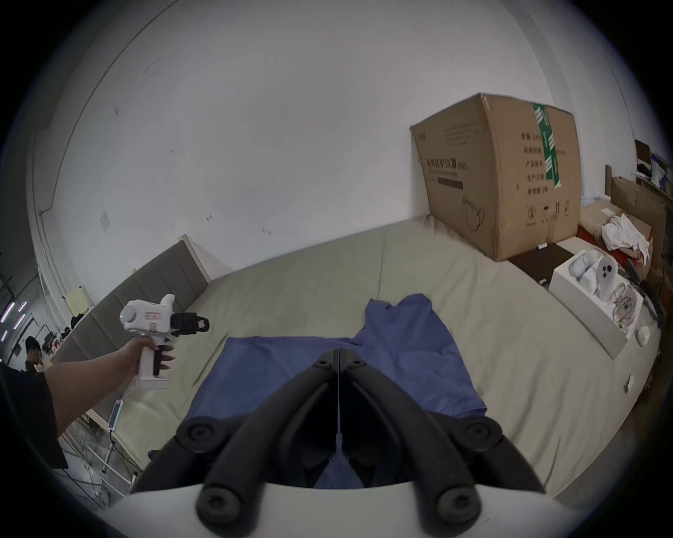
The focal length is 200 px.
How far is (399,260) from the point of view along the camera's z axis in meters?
0.684

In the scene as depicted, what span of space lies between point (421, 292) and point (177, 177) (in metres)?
1.472

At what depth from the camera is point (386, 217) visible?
105.2 cm

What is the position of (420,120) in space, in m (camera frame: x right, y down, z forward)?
(0.437, -0.773, 0.786)

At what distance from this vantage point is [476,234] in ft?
1.913

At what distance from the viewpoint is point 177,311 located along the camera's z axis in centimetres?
89.3

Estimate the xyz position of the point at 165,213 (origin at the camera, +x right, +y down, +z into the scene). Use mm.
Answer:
(-1204, -396, 1027)

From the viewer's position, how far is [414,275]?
22.78 inches

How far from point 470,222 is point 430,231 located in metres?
0.218

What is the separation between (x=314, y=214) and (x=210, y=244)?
0.732 meters

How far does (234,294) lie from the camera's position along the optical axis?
2.889 ft

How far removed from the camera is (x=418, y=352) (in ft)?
1.117

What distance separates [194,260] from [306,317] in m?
1.068

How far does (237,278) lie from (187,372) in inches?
26.12

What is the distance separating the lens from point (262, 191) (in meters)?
0.994

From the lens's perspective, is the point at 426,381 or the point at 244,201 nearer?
the point at 426,381

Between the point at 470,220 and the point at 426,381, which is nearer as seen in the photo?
the point at 426,381

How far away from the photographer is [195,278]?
3.641 feet

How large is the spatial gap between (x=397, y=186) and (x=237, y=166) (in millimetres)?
880

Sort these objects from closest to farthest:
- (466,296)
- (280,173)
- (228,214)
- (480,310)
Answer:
(480,310), (466,296), (280,173), (228,214)

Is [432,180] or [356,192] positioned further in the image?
[356,192]

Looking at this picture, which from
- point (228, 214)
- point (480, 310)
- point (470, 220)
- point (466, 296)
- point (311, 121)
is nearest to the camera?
point (480, 310)

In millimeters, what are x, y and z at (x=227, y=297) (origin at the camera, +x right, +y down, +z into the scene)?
(-532, 138, 873)
